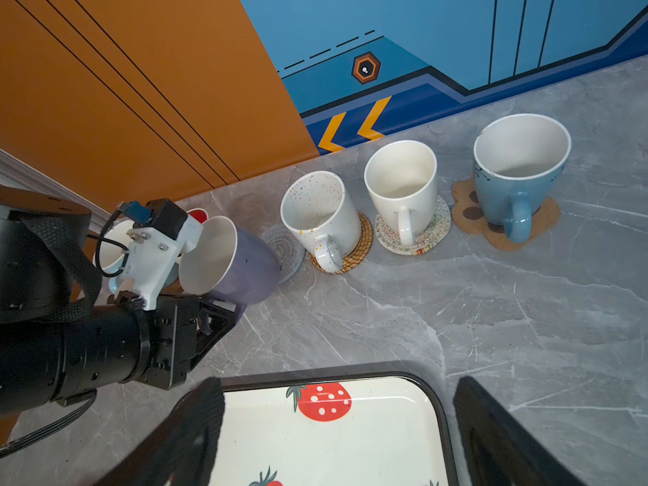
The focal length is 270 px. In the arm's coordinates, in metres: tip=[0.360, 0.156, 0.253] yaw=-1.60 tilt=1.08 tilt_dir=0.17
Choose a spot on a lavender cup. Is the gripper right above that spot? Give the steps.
Lavender cup: pixel (241, 265)
Spot straight below the gripper: (421, 413)
Offset right in the picture ≈ -0.155 m
Offset up in the picture ≈ 0.128 m
Picture right, in the arm's axes = (cos(yaw), sin(yaw)) = (cos(-1.60), sin(-1.60)) = (-0.029, -1.000)
Picture up, in the arm's axes = (-sin(yaw), cos(yaw)) = (1.000, -0.029)
Move = offset right × picture right + offset up × picture up = -0.155 × (-0.029, -1.000) + 0.128 × (1.000, -0.029) = (0.132, 0.151) m
Target = tip + move = (0.360, 0.156) + (0.132, 0.151) = (0.492, 0.307) m
Distance to move = √(0.132² + 0.151²) = 0.201 m
Lined up (within 0.02 m)? 0.201 ≥ 0.02, so no
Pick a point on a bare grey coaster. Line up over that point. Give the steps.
Bare grey coaster: pixel (289, 248)
Spot straight below the gripper: (421, 413)
Offset right in the picture ≈ -0.175 m
Offset up in the picture ≈ 0.220 m
Picture right, in the arm's axes = (cos(yaw), sin(yaw)) = (cos(-1.60), sin(-1.60)) = (-0.029, -1.000)
Picture up, in the arm's axes = (-sin(yaw), cos(yaw)) = (1.000, -0.029)
Move = offset right × picture right + offset up × picture up = -0.175 × (-0.029, -1.000) + 0.220 × (1.000, -0.029) = (0.225, 0.169) m
Target = tip + move = (0.360, 0.156) + (0.225, 0.169) = (0.585, 0.325) m
Distance to move = √(0.225² + 0.169²) = 0.281 m
Lined up to begin with (within 0.02 m)? 0.281 ≥ 0.02, so no
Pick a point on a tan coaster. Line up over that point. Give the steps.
Tan coaster: pixel (360, 248)
Spot straight below the gripper: (421, 413)
Offset right in the picture ≈ -0.056 m
Offset up in the picture ≈ 0.194 m
Picture right, in the arm's axes = (cos(yaw), sin(yaw)) = (cos(-1.60), sin(-1.60)) = (-0.029, -1.000)
Picture up, in the arm's axes = (-sin(yaw), cos(yaw)) = (1.000, -0.029)
Move = offset right × picture right + offset up × picture up = -0.056 × (-0.029, -1.000) + 0.194 × (1.000, -0.029) = (0.196, 0.050) m
Target = tip + move = (0.360, 0.156) + (0.196, 0.050) = (0.556, 0.206) m
Distance to move = √(0.196² + 0.050²) = 0.202 m
Lined up to begin with (within 0.02 m)? 0.202 ≥ 0.02, so no
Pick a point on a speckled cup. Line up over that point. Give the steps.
Speckled cup: pixel (320, 211)
Spot straight below the gripper: (421, 413)
Offset right in the picture ≈ -0.108 m
Offset up in the picture ≈ 0.252 m
Picture right, in the arm's axes = (cos(yaw), sin(yaw)) = (cos(-1.60), sin(-1.60)) = (-0.029, -1.000)
Picture up, in the arm's axes = (-sin(yaw), cos(yaw)) = (1.000, -0.029)
Move = offset right × picture right + offset up × picture up = -0.108 × (-0.029, -1.000) + 0.252 × (1.000, -0.029) = (0.255, 0.101) m
Target = tip + move = (0.360, 0.156) + (0.255, 0.101) = (0.615, 0.257) m
Distance to move = √(0.255² + 0.101²) = 0.274 m
Lined up to begin with (within 0.02 m)? 0.274 ≥ 0.02, so no
